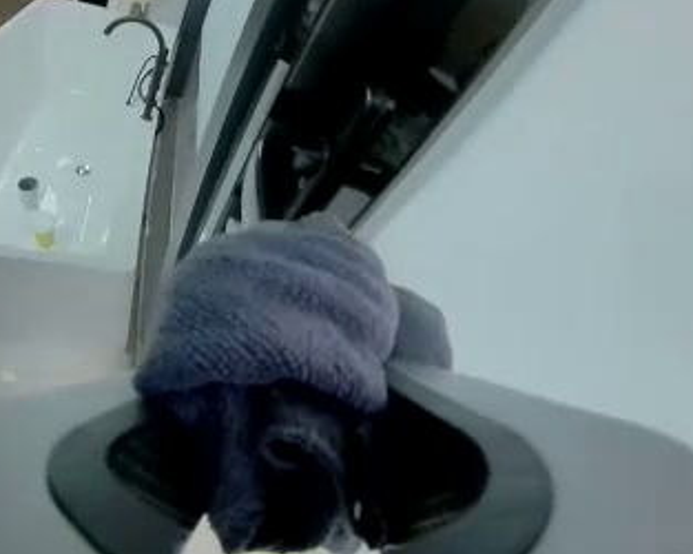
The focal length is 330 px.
Q: Checking: how far is the spot at pixel (519, 340) from my camera right now (centimeters)? Digits only.
A: 11.6
Q: Estimate depth: the spot at pixel (410, 120). I need it in centimeters. Digits only.
A: 14.4
Q: Is the spot at pixel (492, 264) less than 20cm from the camera?
A: Yes.
